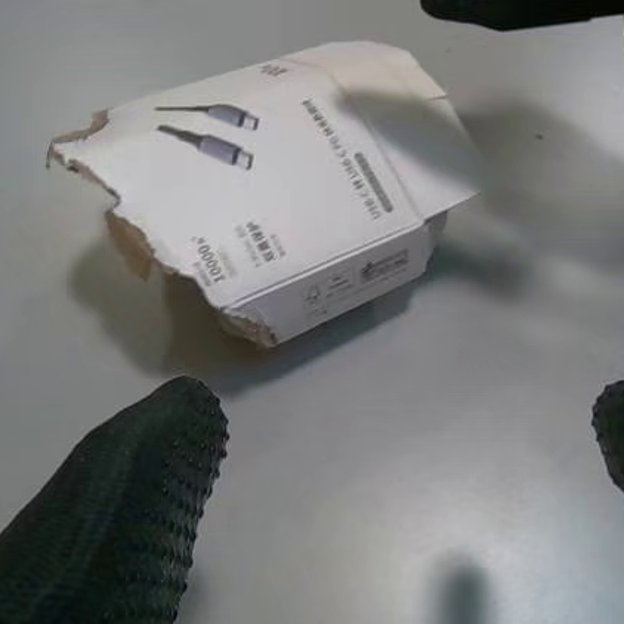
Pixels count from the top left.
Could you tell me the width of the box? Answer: 11.4 centimetres
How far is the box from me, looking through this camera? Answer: 17.5 centimetres
